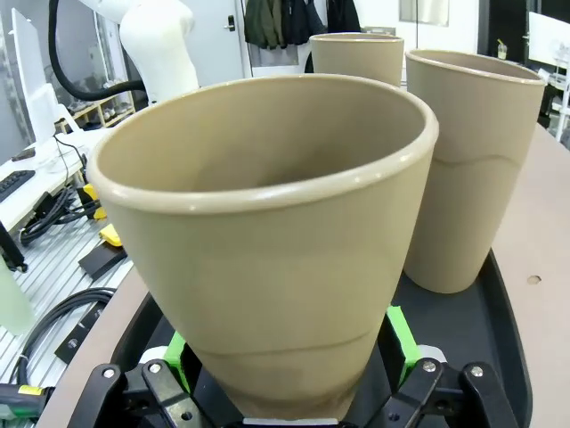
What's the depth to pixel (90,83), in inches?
It's roughly 104.1 in from the lens.
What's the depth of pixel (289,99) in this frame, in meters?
Its depth is about 0.107 m.
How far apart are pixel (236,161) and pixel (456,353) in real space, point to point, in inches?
Straight line: 7.0 in.
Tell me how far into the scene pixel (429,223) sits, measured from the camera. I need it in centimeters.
Roughly 18.7 cm from the viewpoint.
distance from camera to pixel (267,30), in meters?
Maybe 3.162 m.
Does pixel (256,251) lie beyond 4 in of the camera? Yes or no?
No
